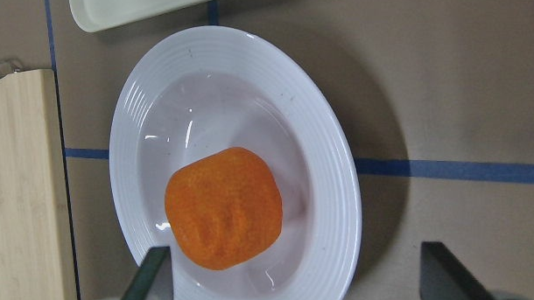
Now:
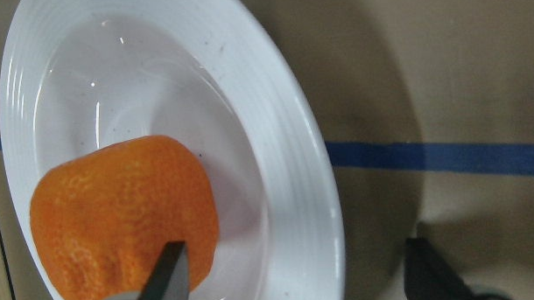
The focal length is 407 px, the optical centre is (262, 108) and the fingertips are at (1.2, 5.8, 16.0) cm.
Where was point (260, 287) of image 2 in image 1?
[307, 245]
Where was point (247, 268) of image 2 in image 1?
[297, 240]
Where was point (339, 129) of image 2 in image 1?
[358, 150]
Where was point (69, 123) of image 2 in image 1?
[163, 139]
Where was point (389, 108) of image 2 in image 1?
[389, 138]
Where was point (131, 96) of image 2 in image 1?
[213, 122]
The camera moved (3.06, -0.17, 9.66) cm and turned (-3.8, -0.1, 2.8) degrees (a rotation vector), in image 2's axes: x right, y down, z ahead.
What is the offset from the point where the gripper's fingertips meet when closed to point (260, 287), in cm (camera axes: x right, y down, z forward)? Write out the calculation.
In image 1: (307, 245)
Lens distortion: small
Corrected for the turn = (307, 245) rotated by (3.8, 0.1, -2.8) degrees = (313, 213)
Parallax in y = 213 - 287 = -74 px
Pixels from centre = 213 - 108 = 105 px
Depth = (focal length * move down - pixels from centre * move ahead) / parallax = (407 * (-0.17) - 105 * 9.66) / (-74) = (-69.19 - 1014.3) / (-74) = -1083.49 / (-74) = 14.6 cm
Right of the camera = (x - centre x) * depth / focal length = (260 - 262) * 14.6 / 407 = -0.1 cm
Down from the camera = (y - centre y) * depth / focal length = (287 - 108) * 14.6 / 407 = 6.4 cm
From the fingertips = (right, down, depth) - fingertips = (-0.1, 6.4, 14.6) - (1.2, 5.8, 16.0) = (-1.3, 0.6, -1.4) cm
Between the fingers? yes
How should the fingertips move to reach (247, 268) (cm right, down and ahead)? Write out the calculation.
In image 1: (297, 240)
Lens distortion: small
Corrected for the turn = (297, 240) rotated by (3.8, 0.1, -2.8) degrees = (303, 209)
Parallax in y = 209 - 268 = -59 px
Pixels from centre = 209 - 108 = 101 px
Depth = (focal length * move down - pixels from centre * move ahead) / parallax = (407 * (-0.17) - 101 * 9.66) / (-59) = (-69.19 - 975.66) / (-59) = -1044.85 / (-59) = 17.7 cm
Right of the camera = (x - centre x) * depth / focal length = (247 - 262) * 17.7 / 407 = -0.7 cm
Down from the camera = (y - centre y) * depth / focal length = (268 - 108) * 17.7 / 407 = 7.0 cm
From the fingertips = (right, down, depth) - fingertips = (-0.7, 7.0, 17.7) - (1.2, 5.8, 16.0) = (-1.9, 1.2, 1.7) cm
Between the fingers? no
